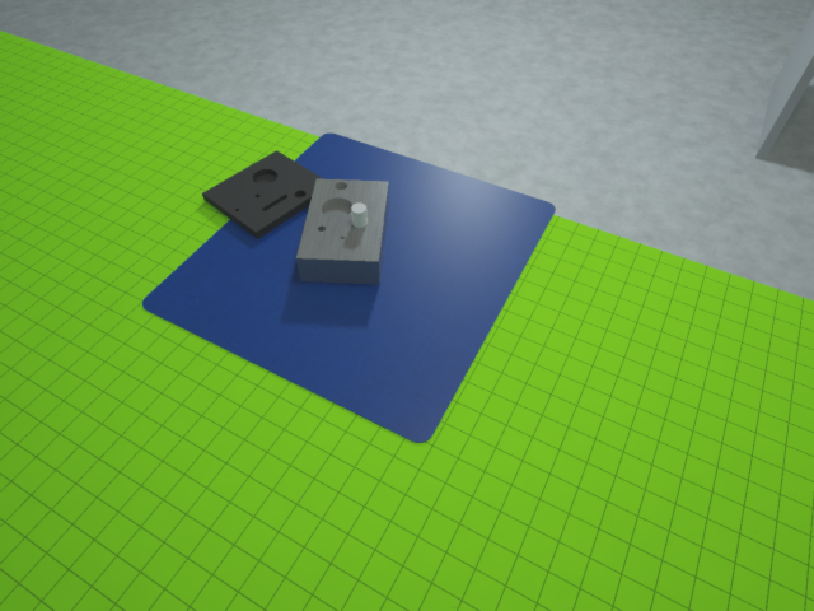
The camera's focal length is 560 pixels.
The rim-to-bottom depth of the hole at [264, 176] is 0.4 inches.
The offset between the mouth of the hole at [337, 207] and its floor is 0.3 inches.
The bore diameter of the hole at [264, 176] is 1.4 inches.
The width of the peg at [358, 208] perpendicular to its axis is 0.7 inches.
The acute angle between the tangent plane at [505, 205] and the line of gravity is 90 degrees.
